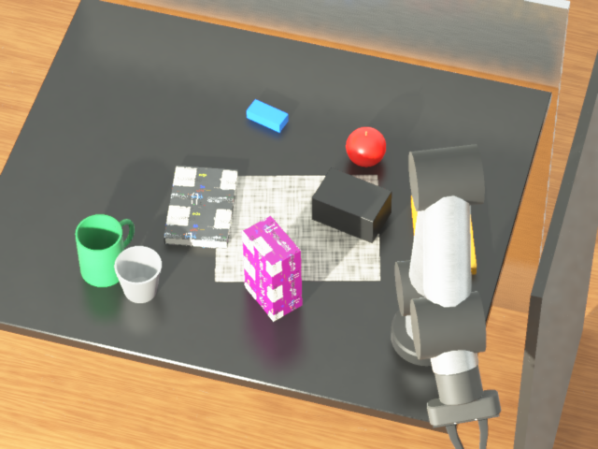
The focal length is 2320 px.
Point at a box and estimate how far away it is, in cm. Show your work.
Location: (272, 267)
Endpoints: (269, 216), (275, 319)
Span in pixels = √((275 - 269)² + (319 - 216)²) = 103 px
Actual span ≈ 20.0 cm
Depth = focal length × actual span / span in pixels = 2320 × 20.0 / 103 = 450.5 cm
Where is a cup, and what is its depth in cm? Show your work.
Location: (138, 273)
Endpoints: (138, 246), (138, 302)
Span in pixels = 302 - 246 = 56 px
Actual span ≈ 10.4 cm
Depth = focal length × actual span / span in pixels = 2320 × 10.4 / 56 = 430.9 cm
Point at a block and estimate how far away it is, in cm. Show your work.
Location: (267, 115)
Endpoints: (249, 107), (285, 124)
Span in pixels = √((285 - 249)² + (124 - 107)²) = 40 px
Actual span ≈ 8.1 cm
Depth = focal length × actual span / span in pixels = 2320 × 8.1 / 40 = 469.8 cm
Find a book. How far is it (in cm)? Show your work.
Location: (201, 207)
Endpoints: (170, 202), (232, 211)
Span in pixels = √((232 - 170)² + (211 - 202)²) = 63 px
Actual span ≈ 12.1 cm
Depth = focal length × actual span / span in pixels = 2320 × 12.1 / 63 = 445.6 cm
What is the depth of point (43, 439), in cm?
509.1
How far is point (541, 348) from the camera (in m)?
3.996
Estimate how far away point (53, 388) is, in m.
5.171
